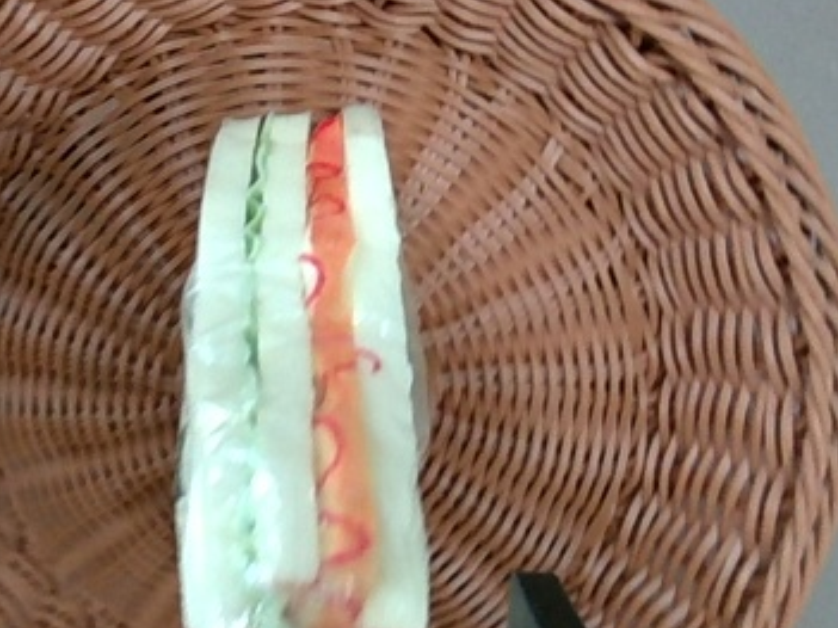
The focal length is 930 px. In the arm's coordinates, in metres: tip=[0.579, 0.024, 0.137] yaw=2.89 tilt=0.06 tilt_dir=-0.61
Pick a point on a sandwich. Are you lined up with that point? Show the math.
Sandwich: pixel (302, 397)
Spot straight below the gripper: (251, 555)
Error right in the image ≈ 0.007 m
Error up in the image ≈ 0.024 m
Image right, in the arm's axes = (cos(yaw), sin(yaw)) = (cos(2.89), sin(2.89)) = (-0.969, 0.249)
Image up, in the arm's axes = (-sin(yaw), cos(yaw)) = (-0.249, -0.969)
Move = error right * image right + error up * image up = 0.007 * (-0.969, 0.249) + 0.024 * (-0.249, -0.969) = (-0.013, -0.022) m
New position = tip + move = (0.579, 0.024) + (-0.013, -0.022) = (0.566, 0.002) m
Length of the move = sqrt((-0.013)^2 + (-0.022)^2) = 0.026 m
Lined up (within 0.02 m)? 0.026 >= 0.02, so no
